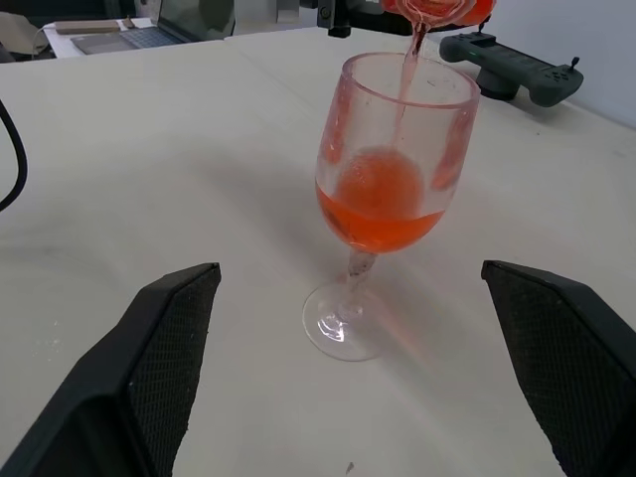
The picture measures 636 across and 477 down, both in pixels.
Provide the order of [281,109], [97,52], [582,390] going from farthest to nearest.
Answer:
1. [97,52]
2. [281,109]
3. [582,390]

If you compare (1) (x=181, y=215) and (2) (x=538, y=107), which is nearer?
(1) (x=181, y=215)

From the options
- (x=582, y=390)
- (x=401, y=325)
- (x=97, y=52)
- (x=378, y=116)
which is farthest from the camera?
(x=97, y=52)

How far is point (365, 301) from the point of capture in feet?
0.954

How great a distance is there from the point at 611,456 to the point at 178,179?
0.374 m

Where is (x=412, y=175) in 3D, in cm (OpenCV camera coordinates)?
(4.5, -2.7, 17.5)

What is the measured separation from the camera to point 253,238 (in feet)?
1.074

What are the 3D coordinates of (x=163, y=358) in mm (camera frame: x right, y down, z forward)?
(-26, 21, 67)

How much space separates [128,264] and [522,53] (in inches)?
25.23

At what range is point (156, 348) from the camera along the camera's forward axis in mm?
65

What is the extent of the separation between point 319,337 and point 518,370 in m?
0.186

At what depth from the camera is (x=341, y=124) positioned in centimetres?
17.5

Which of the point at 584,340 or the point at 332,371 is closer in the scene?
the point at 584,340

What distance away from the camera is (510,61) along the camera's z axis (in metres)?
0.574

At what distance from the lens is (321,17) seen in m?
0.254

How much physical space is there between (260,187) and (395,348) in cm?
20.0

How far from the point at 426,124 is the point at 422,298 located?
17.1cm

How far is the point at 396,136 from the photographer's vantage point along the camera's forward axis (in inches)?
6.44

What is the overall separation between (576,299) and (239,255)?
263mm

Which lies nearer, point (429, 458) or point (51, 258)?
point (429, 458)

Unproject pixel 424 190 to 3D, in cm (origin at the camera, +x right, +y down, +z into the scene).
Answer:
(5.2, -2.1, 18.1)

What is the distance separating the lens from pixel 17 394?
0.715 feet

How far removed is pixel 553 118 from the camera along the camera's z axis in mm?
570
